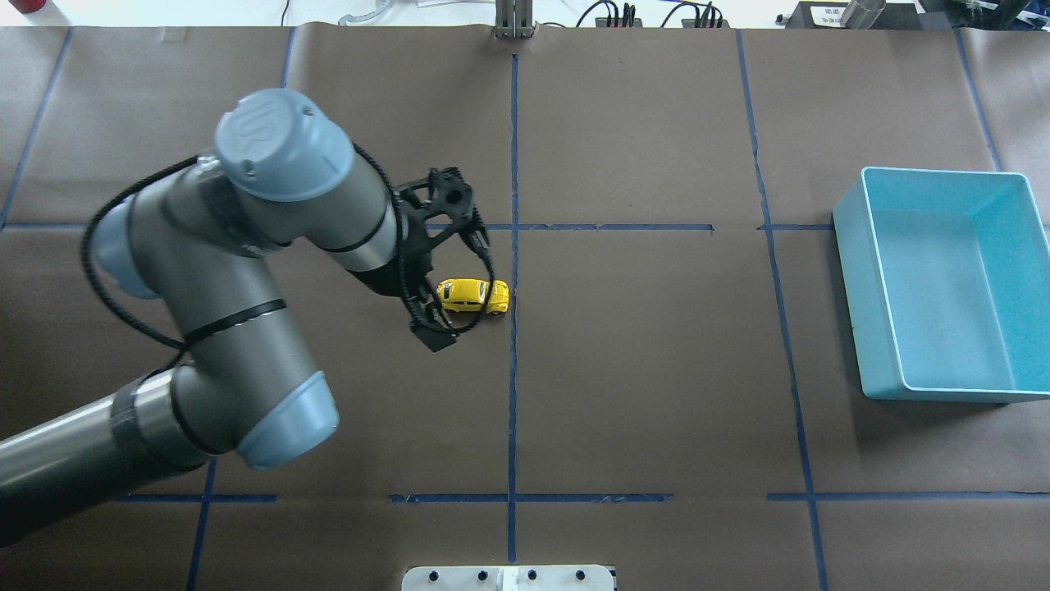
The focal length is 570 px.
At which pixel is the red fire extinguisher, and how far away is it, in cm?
(23, 6), 116.1 cm
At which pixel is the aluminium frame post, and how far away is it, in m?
(513, 19), 0.991 m
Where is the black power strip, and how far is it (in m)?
(600, 15), 1.185 m
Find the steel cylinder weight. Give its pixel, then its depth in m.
(858, 14), 1.076 m
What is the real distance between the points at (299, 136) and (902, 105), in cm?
102.9
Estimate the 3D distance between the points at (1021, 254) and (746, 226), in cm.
37.6
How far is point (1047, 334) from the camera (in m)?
0.774
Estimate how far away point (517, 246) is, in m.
0.887
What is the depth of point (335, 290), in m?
0.858
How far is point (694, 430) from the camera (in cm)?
79.1
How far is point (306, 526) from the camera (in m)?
0.740
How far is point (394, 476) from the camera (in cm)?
76.5
